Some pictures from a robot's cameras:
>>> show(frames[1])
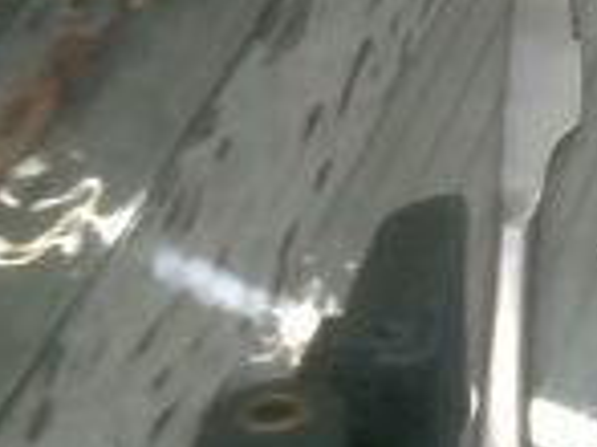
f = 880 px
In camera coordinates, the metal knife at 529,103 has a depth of 23 centimetres.
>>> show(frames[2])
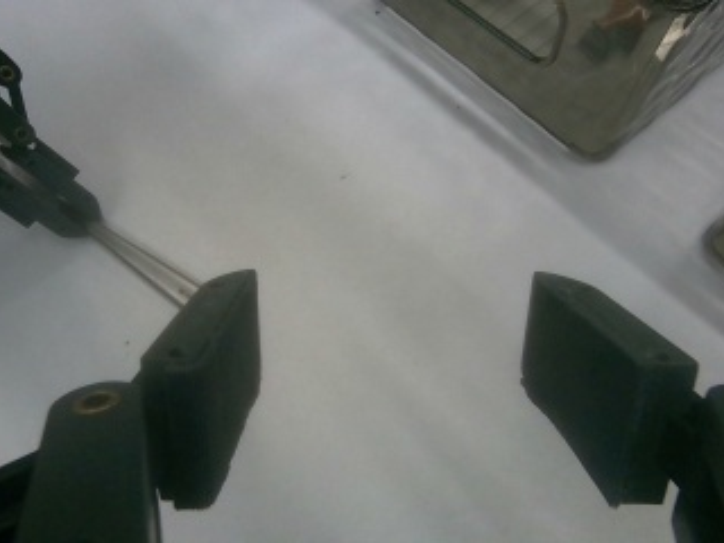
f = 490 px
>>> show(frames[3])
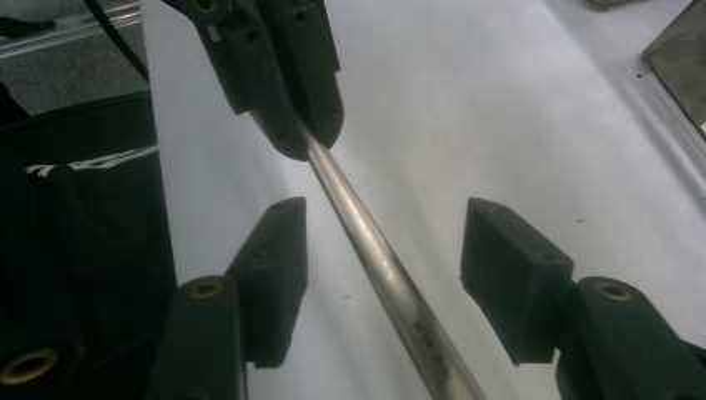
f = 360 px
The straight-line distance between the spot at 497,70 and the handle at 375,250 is 15 centimetres.
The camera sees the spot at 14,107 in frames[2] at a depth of 19 centimetres.
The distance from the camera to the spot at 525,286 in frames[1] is 21 centimetres.
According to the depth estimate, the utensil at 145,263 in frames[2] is 21 centimetres from the camera.
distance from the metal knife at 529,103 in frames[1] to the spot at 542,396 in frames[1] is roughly 8 centimetres
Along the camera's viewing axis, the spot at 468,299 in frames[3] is 16 centimetres out.
